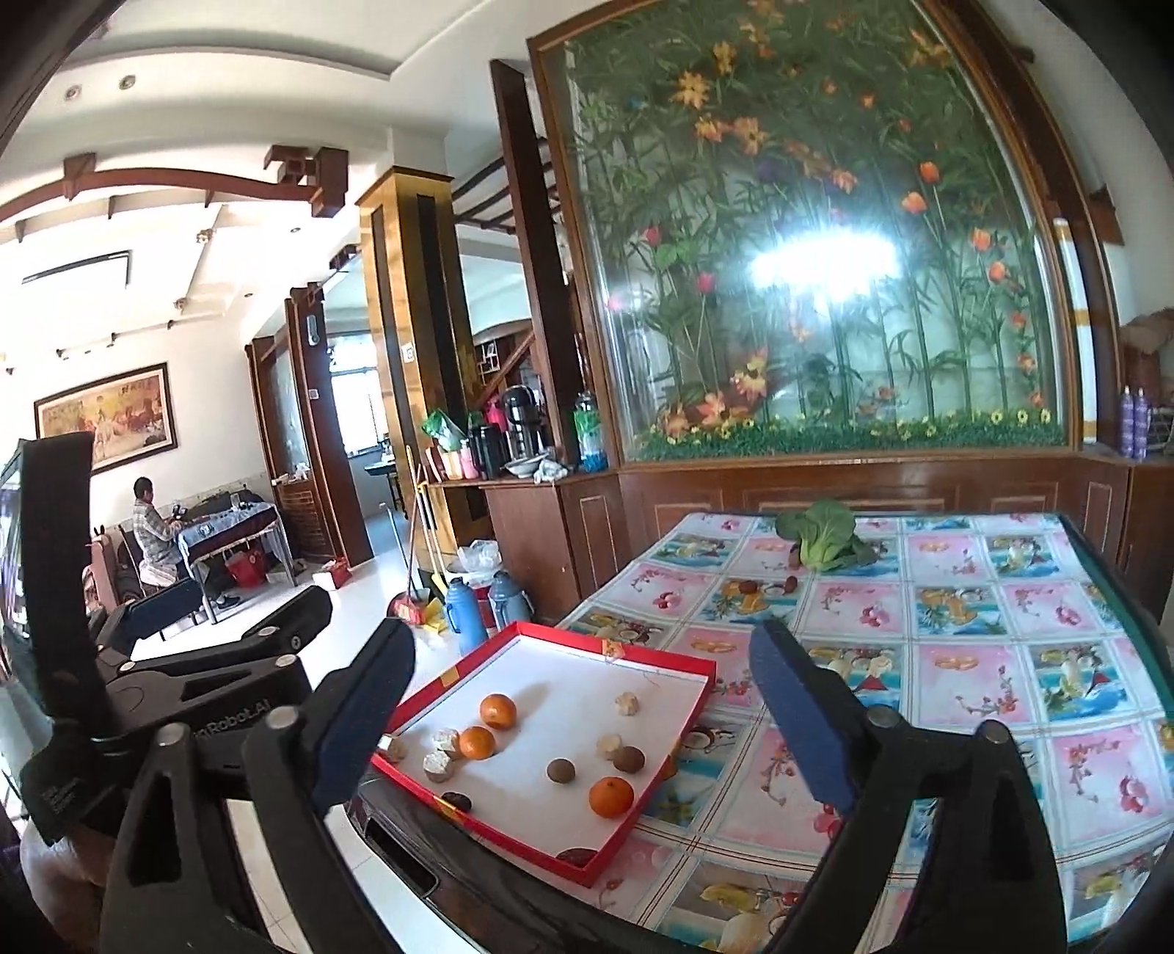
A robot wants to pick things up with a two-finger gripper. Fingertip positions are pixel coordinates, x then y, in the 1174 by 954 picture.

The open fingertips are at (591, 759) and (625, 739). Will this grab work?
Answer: Yes

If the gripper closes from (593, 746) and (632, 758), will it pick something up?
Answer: No

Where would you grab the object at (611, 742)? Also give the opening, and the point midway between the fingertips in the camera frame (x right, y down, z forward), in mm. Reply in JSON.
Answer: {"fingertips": [[590, 748], [652, 768]], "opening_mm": 62, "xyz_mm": [33, 222, 338]}

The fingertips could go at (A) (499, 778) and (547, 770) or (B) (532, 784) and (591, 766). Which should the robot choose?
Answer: B

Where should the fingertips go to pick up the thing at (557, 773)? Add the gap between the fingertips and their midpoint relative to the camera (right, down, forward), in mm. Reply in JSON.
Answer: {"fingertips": [[537, 782], [586, 771]], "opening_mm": 42, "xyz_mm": [-16, 233, 324]}

